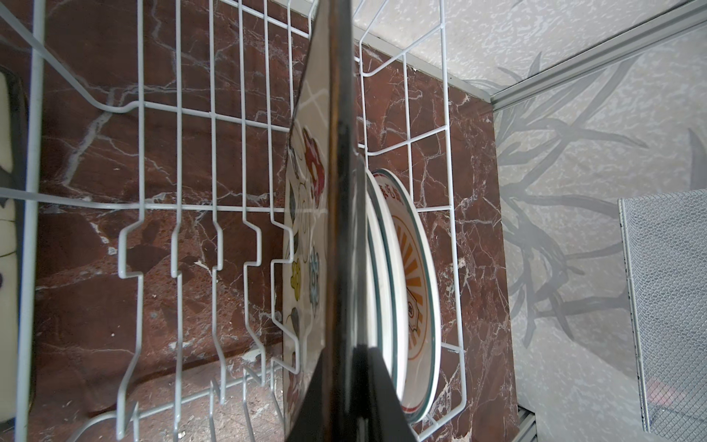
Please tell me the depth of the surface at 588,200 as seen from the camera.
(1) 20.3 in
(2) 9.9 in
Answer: (1) 20.3 in
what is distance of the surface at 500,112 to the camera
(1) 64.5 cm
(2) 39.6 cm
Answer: (1) 64.5 cm
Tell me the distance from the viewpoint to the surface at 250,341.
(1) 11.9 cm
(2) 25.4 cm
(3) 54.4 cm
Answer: (2) 25.4 cm
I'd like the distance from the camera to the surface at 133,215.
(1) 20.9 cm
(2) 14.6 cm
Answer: (1) 20.9 cm
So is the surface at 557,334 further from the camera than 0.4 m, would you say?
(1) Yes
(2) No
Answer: (1) Yes
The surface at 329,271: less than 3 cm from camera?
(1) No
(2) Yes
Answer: (1) No
